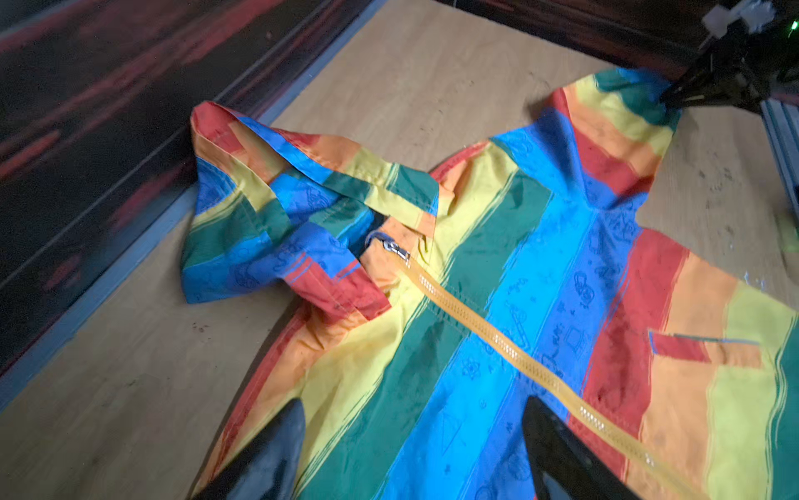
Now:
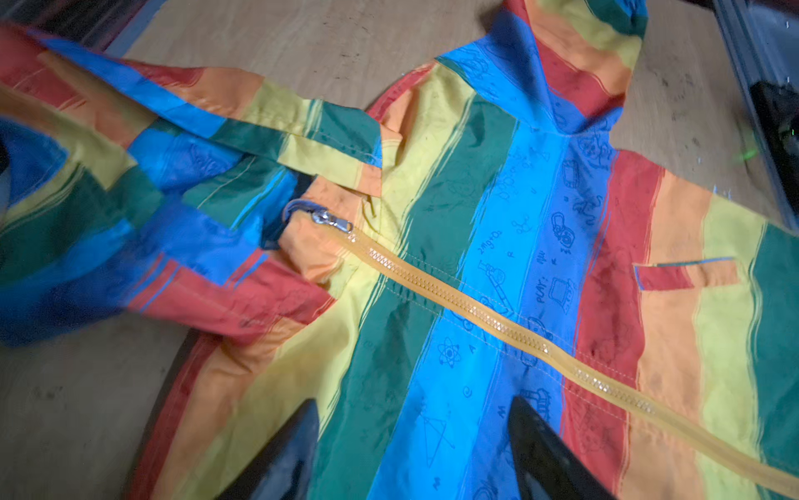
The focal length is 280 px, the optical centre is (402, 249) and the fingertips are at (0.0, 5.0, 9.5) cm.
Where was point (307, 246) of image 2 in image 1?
[378, 264]
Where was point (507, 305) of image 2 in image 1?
[525, 340]
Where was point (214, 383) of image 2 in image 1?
[296, 350]
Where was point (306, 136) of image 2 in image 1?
[385, 188]
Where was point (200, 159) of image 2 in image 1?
[312, 196]
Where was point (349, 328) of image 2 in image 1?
[397, 330]
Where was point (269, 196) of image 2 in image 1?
[356, 226]
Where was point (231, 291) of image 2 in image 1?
[335, 283]
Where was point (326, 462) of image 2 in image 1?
[365, 428]
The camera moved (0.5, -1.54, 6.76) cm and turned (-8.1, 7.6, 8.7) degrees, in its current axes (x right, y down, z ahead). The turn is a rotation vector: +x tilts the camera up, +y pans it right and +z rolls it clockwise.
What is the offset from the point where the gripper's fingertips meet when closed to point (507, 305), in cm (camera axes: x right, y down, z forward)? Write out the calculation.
In image 1: (525, 340)
Lens distortion: small, but non-square pixels can throw off triangulation
Depth by eye ≈ 22.8 cm
Right of the camera ≈ 8.5 cm
Down from the camera ≈ 4.3 cm
Offset = (right, down, depth) - fingertips = (8.5, 4.3, 22.8) - (0.0, 5.0, 9.5) = (8.5, -0.7, 13.3) cm
Between the fingers? no
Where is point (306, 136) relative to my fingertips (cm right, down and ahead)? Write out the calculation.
In image 1: (385, 188)
Lens distortion: small
Without the rotation = (385, 188) rotated by (8.1, -7.6, -8.7) degrees = (333, 150)
Disparity in x = 333 - 306 = 27 px
Pixels from centre = 333 - 402 = -69 px
Depth = (focal length · move right - pixels from centre · move ahead) / disparity = (280 · 0.5 - (-69) · 6.76) / 27 = (140 - (-466.44)) / 27 = 606.44 / 27 = 22.5 cm
Right of the camera ≈ -7.7 cm
Down from the camera ≈ -8.5 cm
Offset = (right, down, depth) - fingertips = (-7.7, -8.5, 22.5) - (0.0, 5.0, 9.5) = (-7.7, -13.5, 13.0) cm
Between the fingers? no
